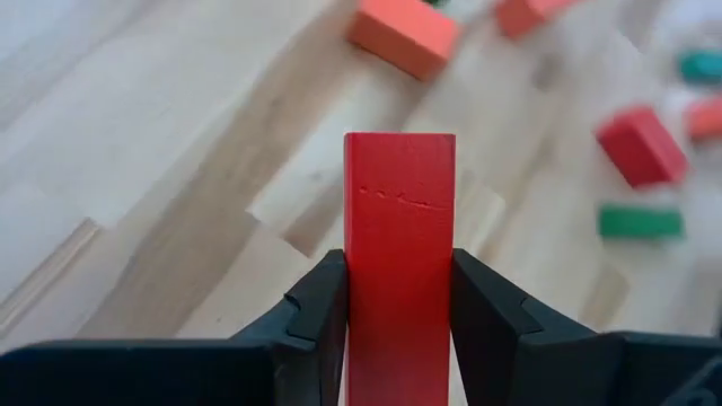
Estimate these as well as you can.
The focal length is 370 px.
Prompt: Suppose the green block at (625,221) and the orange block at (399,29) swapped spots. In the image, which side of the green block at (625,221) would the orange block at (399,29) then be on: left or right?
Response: Right.

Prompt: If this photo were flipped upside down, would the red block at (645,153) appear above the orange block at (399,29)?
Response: Yes.

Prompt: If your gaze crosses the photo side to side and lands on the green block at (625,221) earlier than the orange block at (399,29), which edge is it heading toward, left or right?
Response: Left.

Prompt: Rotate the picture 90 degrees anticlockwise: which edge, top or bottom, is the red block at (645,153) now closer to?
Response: Top.

